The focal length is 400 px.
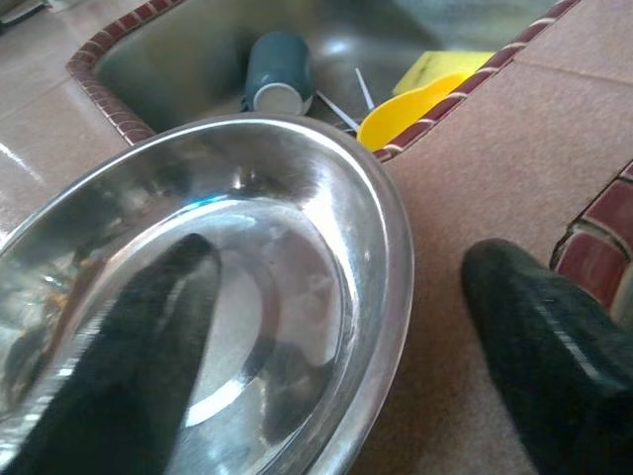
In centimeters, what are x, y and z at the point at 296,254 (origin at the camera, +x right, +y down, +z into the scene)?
(-0.7, 0.8, 13.2)

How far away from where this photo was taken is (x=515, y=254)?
86 millimetres

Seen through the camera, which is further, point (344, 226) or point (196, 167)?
point (196, 167)

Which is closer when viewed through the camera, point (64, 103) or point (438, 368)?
point (438, 368)

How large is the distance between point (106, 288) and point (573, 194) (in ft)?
0.53

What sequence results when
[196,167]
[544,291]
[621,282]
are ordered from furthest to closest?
1. [196,167]
2. [621,282]
3. [544,291]

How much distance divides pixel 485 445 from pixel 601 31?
0.15 meters

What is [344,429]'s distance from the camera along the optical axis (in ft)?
0.22

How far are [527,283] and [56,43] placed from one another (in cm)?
53.9

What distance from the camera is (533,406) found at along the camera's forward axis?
0.07 metres

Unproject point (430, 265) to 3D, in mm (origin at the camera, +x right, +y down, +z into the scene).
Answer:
(31, 10, 110)

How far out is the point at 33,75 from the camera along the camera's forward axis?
15.23 inches

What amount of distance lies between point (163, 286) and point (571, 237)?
9.7 centimetres

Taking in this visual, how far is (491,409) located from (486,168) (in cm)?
7.3

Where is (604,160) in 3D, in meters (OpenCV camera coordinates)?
(0.081, -0.019, 0.112)

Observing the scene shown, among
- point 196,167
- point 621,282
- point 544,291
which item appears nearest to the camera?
point 544,291

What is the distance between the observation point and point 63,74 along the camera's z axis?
0.36m

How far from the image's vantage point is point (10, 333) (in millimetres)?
137

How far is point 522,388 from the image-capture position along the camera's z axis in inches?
2.91

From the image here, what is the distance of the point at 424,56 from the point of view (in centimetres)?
41.0

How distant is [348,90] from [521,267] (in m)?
0.42

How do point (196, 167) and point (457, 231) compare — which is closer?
point (457, 231)

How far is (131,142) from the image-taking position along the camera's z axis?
223 millimetres
